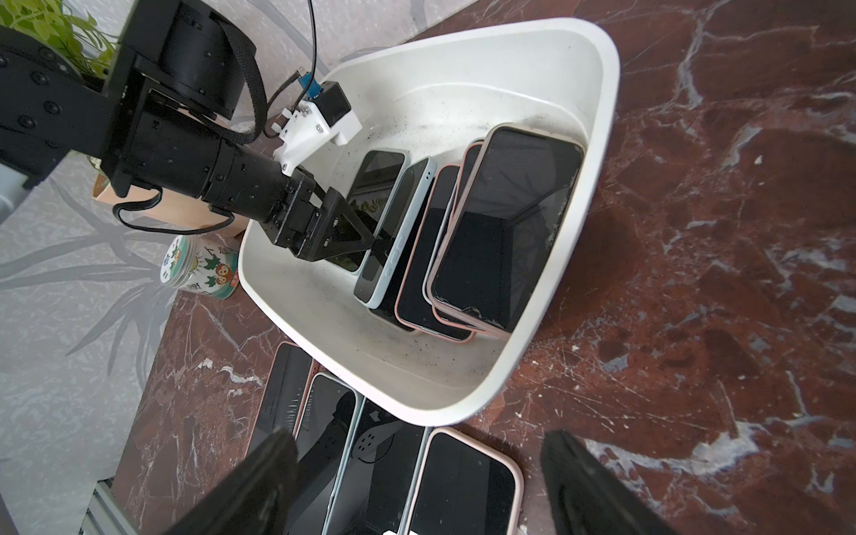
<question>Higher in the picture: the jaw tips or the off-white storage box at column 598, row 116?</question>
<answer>the off-white storage box at column 598, row 116</answer>
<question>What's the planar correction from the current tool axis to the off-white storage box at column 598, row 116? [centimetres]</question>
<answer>right by 10.4 centimetres; up by 8.4 centimetres</answer>
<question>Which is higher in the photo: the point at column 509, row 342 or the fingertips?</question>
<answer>the point at column 509, row 342</answer>
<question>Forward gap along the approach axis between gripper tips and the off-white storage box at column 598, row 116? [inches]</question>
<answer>5.2 inches</answer>
